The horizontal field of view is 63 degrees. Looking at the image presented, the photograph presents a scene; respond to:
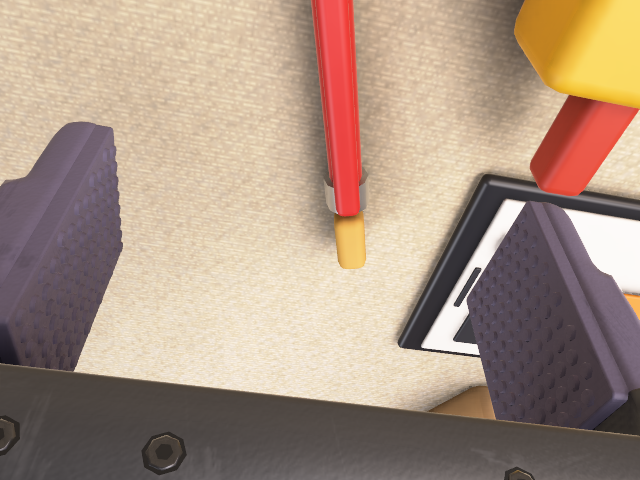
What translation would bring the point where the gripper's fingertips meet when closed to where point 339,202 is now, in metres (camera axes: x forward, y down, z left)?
(0.121, -0.014, -0.011)

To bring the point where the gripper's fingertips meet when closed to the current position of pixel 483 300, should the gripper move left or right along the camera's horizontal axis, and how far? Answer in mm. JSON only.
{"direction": "right", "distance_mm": 44}

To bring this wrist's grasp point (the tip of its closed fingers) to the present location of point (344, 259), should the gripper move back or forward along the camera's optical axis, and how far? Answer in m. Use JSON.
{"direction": "forward", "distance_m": 0.142}

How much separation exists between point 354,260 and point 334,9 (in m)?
0.126

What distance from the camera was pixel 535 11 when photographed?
0.183 m

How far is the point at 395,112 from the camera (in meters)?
0.246

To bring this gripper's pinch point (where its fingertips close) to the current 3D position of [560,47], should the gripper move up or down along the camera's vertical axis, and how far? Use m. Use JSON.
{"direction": "up", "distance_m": 0.057}

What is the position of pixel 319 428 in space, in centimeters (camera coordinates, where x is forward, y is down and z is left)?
(6.5, 2.3, 0.0)

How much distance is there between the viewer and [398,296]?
0.337 meters

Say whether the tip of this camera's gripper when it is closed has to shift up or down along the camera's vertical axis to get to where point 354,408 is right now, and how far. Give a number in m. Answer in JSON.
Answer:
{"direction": "down", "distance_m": 0.025}

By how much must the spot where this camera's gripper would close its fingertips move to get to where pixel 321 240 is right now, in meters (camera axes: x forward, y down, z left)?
(0.171, 0.004, -0.002)

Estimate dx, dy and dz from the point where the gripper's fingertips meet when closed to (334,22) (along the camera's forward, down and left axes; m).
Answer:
(0.061, -0.076, -0.006)

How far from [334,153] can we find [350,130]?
0.044 feet

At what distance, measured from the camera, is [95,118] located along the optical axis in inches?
9.77

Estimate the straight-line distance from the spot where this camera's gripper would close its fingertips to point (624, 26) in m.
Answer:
0.112

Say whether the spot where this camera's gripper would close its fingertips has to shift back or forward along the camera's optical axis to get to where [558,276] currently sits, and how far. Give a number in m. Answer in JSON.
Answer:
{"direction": "back", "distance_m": 0.023}

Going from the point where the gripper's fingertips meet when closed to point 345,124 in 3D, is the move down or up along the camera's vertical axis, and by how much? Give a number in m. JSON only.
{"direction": "up", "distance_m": 0.045}

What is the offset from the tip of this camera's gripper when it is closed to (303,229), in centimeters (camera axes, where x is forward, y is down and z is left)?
(16.5, -0.2, 0.8)

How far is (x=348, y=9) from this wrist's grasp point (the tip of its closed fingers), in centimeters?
10.2
